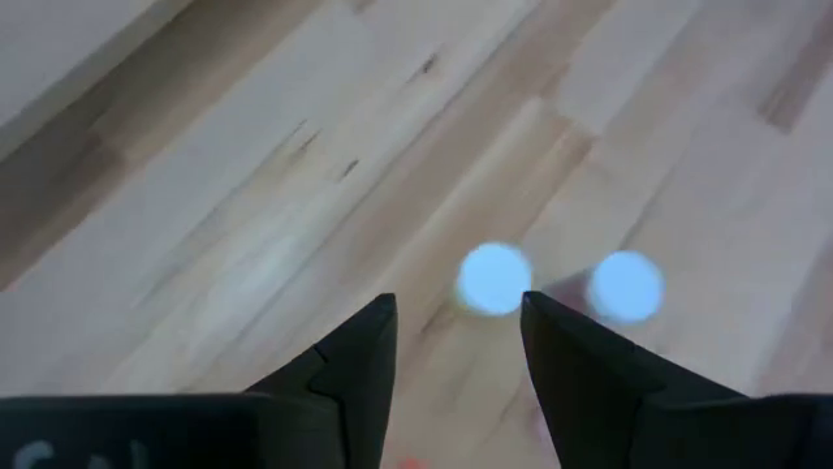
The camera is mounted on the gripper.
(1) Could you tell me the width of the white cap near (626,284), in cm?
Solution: 2.8
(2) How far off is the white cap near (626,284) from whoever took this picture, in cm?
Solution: 15.6
